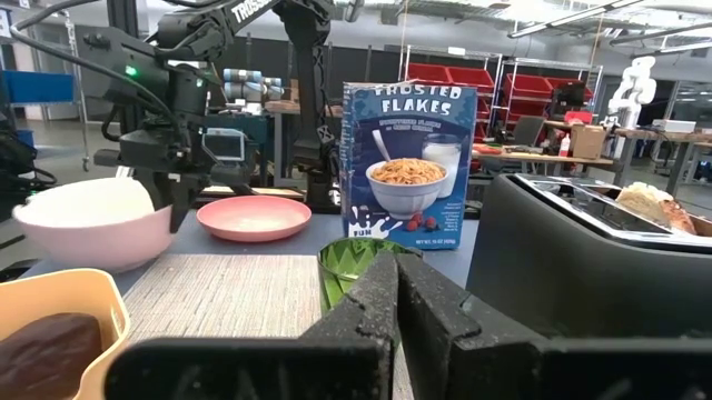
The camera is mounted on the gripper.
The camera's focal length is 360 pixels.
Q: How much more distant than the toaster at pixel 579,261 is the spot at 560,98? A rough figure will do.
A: 3447 mm
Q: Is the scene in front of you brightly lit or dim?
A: Brightly lit
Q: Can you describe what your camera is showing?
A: A table in a workshop or lab is set with a cereal box, a pink bowl and plate, a green cup, a placemat and a toaster, with a black robot arm on the far side.
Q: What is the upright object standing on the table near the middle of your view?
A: It is a blue box of frosted flakes cereal.
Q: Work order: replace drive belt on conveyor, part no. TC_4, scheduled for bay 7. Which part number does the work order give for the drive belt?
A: The work order gives part number TC_4.
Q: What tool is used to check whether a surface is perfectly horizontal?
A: A spirit level
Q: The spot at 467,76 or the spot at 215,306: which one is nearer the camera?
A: The spot at 215,306
